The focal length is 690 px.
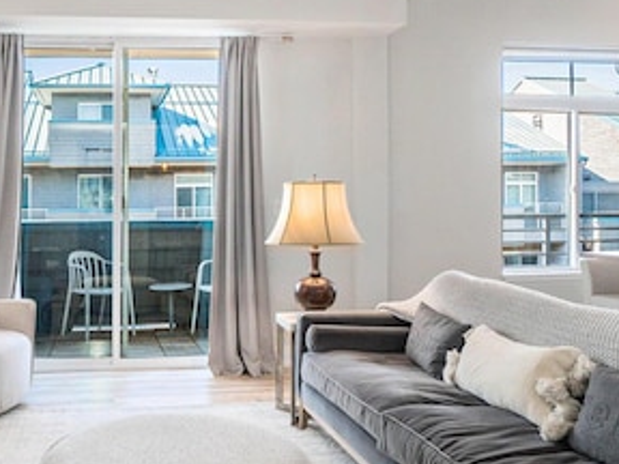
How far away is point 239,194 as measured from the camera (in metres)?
4.66

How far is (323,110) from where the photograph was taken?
494 centimetres

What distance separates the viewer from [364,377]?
2.90m

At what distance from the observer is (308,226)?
363 cm

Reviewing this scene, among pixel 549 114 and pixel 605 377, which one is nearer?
pixel 605 377

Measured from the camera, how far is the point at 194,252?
15.8ft

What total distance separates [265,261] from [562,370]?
2.62 metres

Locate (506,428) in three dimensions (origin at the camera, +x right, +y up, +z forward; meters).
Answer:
(0.58, -0.60, 2.29)

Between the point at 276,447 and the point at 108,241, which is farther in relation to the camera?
the point at 108,241

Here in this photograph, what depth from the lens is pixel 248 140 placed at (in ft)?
15.4

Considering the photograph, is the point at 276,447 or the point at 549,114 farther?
the point at 549,114

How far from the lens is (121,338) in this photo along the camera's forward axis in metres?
4.62

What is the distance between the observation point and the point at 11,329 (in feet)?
12.2

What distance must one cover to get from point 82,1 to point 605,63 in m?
3.96

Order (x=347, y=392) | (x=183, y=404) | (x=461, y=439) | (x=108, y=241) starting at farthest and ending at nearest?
(x=108, y=241) → (x=183, y=404) → (x=347, y=392) → (x=461, y=439)

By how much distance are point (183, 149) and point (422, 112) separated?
1689mm

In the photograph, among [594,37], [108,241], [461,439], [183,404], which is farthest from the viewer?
[594,37]

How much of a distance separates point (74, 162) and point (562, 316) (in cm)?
314

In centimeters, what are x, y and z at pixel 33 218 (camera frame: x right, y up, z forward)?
(-186, 9, 443)

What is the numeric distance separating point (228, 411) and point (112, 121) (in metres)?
2.11

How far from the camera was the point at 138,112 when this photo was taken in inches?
183

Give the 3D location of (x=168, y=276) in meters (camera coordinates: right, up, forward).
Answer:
(-0.99, -0.31, 4.76)

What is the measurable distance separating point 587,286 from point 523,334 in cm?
194
